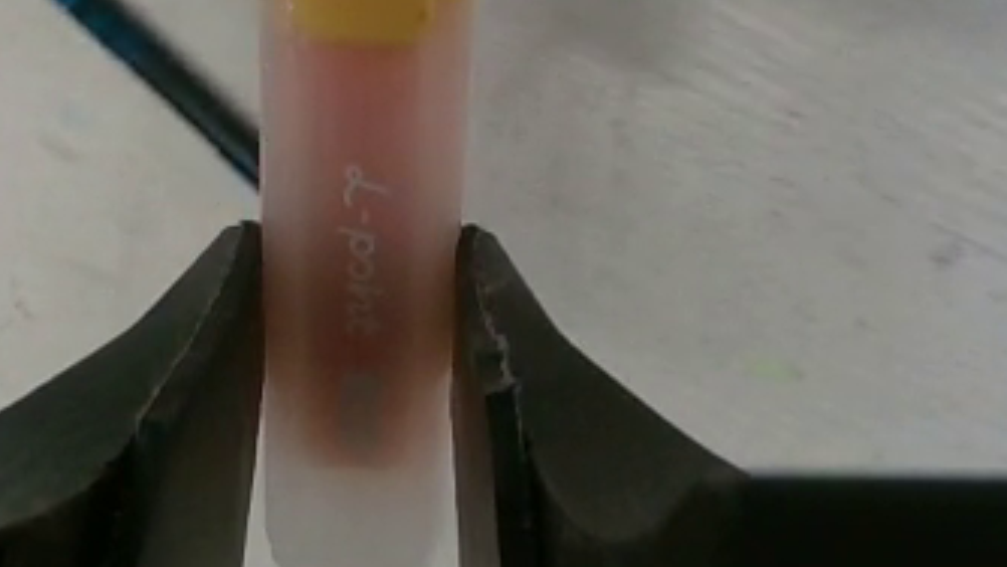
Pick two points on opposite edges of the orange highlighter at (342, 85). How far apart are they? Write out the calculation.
True size ~ 2.2 cm
Edge pixels: (263, 85), (465, 85)
Size in the image = 465 - 263 = 202 px
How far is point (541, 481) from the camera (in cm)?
7.3
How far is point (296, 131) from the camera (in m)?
0.130
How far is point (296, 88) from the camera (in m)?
0.128
